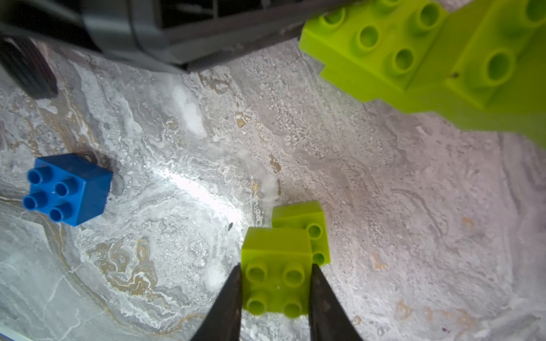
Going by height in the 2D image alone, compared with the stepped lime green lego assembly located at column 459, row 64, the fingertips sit lower.
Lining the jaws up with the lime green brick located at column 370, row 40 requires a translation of 3.8 cm to the right and 9.6 cm up.
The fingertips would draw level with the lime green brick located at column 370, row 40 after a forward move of 2.7 cm.
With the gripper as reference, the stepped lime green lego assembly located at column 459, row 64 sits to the right.
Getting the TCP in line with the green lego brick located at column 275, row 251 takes 0.1 cm to the right and 1.9 cm up.
